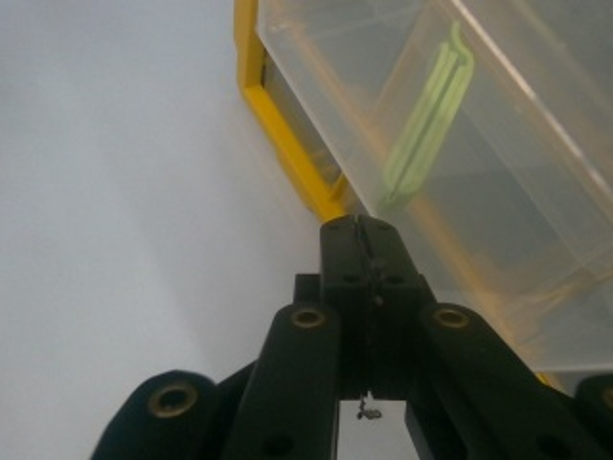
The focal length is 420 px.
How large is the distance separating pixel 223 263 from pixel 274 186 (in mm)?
78

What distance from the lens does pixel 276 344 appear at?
6.8 centimetres

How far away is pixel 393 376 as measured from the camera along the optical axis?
83 mm

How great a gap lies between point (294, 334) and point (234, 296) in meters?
0.246

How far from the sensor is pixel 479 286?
0.209 metres

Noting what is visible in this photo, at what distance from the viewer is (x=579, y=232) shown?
14.1 centimetres

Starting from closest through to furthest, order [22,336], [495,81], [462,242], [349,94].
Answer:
[495,81], [462,242], [349,94], [22,336]

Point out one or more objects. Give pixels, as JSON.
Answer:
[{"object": "pale green strip", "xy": [426, 123]}, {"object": "clear drawer", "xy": [522, 181]}]

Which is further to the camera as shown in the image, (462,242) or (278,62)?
(278,62)

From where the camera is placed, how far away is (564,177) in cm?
14.4

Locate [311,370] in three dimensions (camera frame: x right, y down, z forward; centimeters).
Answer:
(0.1, 2.1, 6.2)

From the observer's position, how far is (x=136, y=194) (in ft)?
1.065

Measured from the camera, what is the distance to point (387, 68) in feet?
0.673

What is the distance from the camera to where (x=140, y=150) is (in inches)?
13.36

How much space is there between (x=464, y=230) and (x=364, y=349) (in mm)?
140

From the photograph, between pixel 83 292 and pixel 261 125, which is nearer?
pixel 83 292

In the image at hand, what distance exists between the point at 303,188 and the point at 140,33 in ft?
0.711

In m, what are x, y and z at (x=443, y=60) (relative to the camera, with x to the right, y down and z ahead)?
(0.057, -0.070, 0.171)
